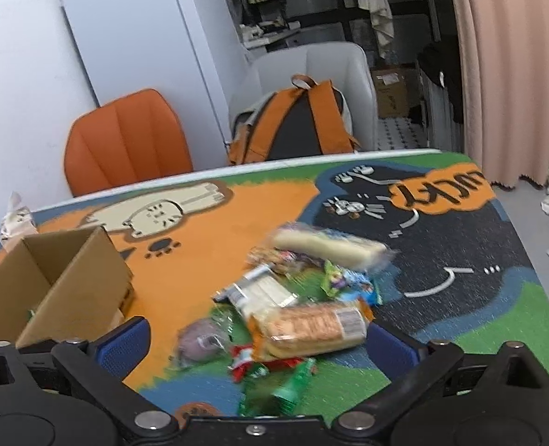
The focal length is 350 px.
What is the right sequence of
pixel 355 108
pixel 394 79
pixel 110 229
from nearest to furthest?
pixel 110 229, pixel 355 108, pixel 394 79

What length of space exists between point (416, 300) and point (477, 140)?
150.8 centimetres

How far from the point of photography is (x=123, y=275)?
35.8 centimetres

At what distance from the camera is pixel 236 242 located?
441 mm

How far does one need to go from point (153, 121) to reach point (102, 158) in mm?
242

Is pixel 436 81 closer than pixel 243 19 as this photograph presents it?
Yes

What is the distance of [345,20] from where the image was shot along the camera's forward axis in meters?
2.78

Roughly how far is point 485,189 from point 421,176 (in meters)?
0.10

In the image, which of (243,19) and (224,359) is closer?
(224,359)

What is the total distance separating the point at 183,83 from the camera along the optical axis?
1166 mm

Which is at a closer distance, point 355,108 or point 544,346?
point 544,346

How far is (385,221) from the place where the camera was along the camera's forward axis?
0.41 meters

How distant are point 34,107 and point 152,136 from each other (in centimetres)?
46.7

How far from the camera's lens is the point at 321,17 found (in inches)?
110.76

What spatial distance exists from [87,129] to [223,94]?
0.53 meters

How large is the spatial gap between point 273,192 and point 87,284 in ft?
1.02

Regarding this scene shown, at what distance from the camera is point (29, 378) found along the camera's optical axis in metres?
0.06

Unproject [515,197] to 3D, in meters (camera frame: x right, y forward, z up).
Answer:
(1.259, 1.493, 0.143)

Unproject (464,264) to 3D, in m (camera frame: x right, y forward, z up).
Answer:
(0.192, 0.312, -0.040)

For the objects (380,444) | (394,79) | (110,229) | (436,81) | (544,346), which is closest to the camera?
(380,444)

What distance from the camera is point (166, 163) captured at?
46.96 inches

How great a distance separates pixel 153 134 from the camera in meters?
1.16

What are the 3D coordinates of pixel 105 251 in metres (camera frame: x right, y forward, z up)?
(-0.179, 0.339, -0.029)
